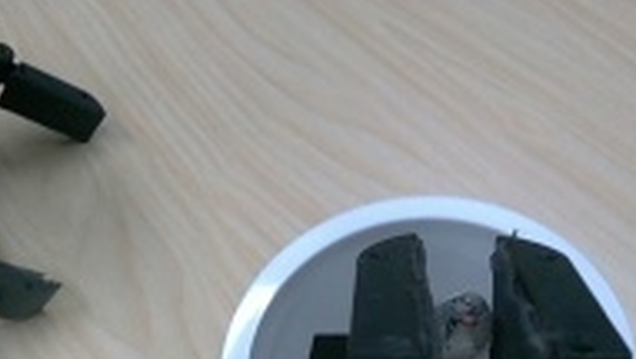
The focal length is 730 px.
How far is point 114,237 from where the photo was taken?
30.7 cm

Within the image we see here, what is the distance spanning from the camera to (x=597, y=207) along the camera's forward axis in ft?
0.928

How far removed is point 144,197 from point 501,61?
0.177 meters

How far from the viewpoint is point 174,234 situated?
30.3 cm

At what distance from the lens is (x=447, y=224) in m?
0.172

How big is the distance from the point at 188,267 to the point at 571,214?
15.4 cm

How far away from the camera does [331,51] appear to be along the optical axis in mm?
370

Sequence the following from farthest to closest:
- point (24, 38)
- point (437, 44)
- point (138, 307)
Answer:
point (24, 38), point (437, 44), point (138, 307)

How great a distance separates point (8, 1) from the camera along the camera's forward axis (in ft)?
1.438

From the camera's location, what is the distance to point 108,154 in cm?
34.2

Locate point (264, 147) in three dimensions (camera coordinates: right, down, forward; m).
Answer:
(-0.023, -0.013, 0.330)

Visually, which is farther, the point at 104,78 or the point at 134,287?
the point at 104,78

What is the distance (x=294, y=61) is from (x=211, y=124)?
0.055m

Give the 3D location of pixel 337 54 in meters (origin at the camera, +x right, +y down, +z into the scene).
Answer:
(0.011, -0.061, 0.368)

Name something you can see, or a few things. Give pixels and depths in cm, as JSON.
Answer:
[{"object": "white cup", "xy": [261, 314], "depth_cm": 15.9}]

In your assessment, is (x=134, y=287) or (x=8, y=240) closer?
(x=134, y=287)

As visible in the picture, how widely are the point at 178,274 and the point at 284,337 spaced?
0.129 meters

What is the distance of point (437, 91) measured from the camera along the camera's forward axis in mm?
341
